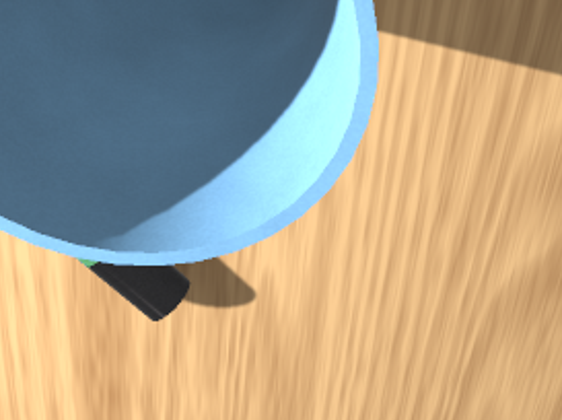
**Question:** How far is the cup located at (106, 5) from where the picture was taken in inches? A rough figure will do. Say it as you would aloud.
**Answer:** Eight inches

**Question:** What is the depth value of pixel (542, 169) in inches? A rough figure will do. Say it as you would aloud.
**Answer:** Ten inches

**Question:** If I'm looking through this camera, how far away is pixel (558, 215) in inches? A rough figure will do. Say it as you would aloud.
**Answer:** Eleven inches

